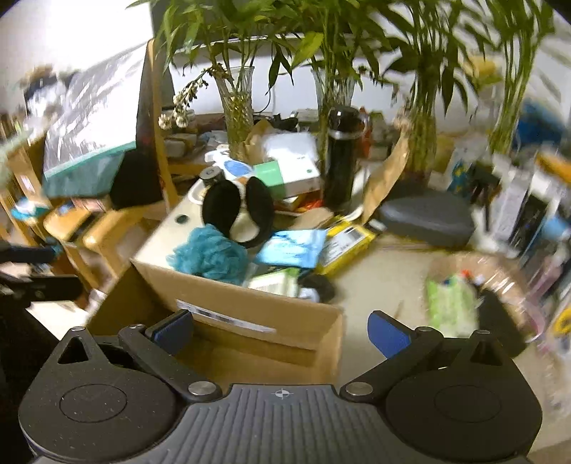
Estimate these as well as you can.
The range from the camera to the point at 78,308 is 0.900 m.
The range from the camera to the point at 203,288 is 0.275 m.
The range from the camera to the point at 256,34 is 0.481 m.
